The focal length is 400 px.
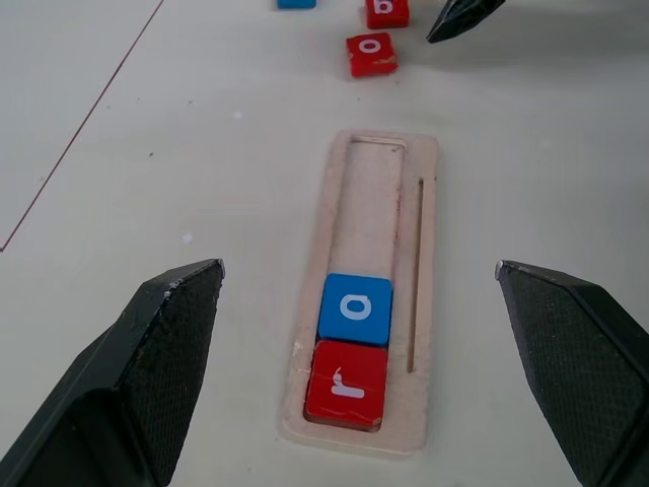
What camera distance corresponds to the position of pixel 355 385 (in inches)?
6.53

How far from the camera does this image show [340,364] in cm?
17.0

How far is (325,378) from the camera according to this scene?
16.7cm

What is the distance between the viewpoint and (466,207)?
0.213 m

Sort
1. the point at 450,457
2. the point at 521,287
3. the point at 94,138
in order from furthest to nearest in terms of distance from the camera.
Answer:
the point at 94,138
the point at 450,457
the point at 521,287

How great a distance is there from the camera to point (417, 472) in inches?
6.14

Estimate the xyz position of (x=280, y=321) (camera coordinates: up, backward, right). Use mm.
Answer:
(-36, -189, -21)

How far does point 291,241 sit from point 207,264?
0.378 ft

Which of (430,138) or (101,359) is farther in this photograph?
(430,138)

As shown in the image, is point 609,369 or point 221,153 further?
point 221,153

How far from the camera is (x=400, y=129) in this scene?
0.243 m

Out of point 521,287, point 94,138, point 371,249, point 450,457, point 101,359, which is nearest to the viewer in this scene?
point 101,359

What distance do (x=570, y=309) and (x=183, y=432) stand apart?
7.6cm

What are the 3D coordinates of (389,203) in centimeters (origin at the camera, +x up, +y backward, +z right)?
(2.2, -21.7, 3.5)

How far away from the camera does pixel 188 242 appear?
21.1cm

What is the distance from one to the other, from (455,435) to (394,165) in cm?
14.1

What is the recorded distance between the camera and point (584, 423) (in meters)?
0.069

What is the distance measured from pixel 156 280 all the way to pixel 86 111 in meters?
0.240

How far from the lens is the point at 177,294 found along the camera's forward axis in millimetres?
76

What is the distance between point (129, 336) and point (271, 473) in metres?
0.122

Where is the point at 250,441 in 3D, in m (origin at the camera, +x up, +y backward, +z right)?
(-0.082, -0.165, -0.030)

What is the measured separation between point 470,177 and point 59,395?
0.212 meters
